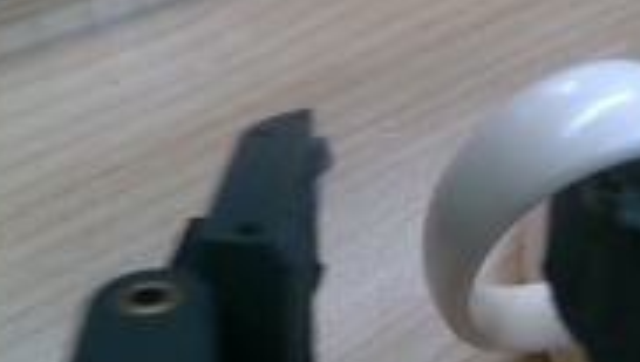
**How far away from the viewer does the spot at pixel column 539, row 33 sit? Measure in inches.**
Roughly 7.6 inches

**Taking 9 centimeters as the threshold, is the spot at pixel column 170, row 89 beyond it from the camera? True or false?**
True

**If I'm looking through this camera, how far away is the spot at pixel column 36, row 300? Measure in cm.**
Roughly 14.6 centimeters

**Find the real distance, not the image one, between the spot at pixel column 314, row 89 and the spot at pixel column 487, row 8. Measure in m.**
Roughly 0.054 meters

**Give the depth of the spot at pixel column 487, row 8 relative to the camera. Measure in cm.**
Roughly 19.7 centimeters

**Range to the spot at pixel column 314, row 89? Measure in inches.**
Roughly 7.0 inches

